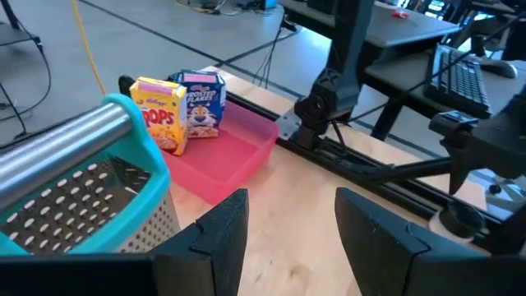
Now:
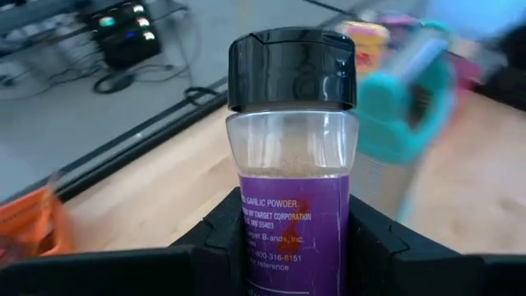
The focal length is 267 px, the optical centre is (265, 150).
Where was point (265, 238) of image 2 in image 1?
moved
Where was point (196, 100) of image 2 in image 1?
hidden
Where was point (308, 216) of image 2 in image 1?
moved
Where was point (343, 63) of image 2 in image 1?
moved
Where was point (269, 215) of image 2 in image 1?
moved
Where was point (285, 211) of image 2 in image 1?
out of view
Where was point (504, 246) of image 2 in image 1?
out of view
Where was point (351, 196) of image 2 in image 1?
on the gripper
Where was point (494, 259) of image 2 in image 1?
on the gripper
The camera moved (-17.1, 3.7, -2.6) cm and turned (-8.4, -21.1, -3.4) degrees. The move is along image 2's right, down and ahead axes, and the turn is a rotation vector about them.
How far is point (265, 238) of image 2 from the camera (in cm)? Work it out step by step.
Same point in image 1: it moved, so can't triangulate
Estimated depth ≈ 7.5 cm
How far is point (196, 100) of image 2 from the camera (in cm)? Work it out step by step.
Same point in image 1: hidden, so can't triangulate
Estimated depth ≈ 178.7 cm
